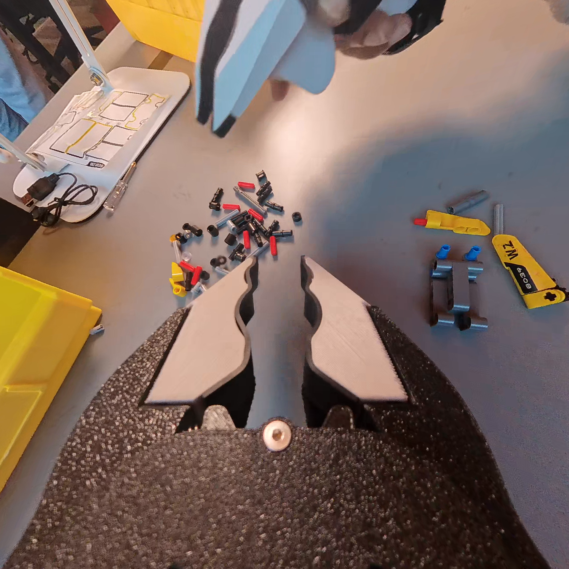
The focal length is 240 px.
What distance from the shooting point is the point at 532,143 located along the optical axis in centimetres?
17.1

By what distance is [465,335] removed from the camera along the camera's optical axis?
0.143 metres

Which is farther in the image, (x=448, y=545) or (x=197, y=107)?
(x=197, y=107)

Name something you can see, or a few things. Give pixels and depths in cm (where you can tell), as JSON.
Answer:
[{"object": "clear-handled screwdriver", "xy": [118, 190]}, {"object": "instruction sheet", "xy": [100, 129], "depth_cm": 27.6}]

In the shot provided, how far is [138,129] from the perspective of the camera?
0.265 meters

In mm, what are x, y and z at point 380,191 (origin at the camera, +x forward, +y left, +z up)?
(188, -75, 73)

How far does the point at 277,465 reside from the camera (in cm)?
4.8

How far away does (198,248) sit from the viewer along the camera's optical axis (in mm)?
210

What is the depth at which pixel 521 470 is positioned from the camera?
0.389 feet

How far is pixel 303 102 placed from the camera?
239 mm

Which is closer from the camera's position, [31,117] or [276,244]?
[276,244]

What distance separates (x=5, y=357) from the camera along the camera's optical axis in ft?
0.492

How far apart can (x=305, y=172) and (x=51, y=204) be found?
0.276 metres

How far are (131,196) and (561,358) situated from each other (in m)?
0.359

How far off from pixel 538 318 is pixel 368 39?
0.638ft

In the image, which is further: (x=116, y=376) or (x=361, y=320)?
(x=361, y=320)

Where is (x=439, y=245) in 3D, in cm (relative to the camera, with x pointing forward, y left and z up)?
(16.4, -10.6, 2.7)

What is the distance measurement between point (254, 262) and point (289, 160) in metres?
0.139
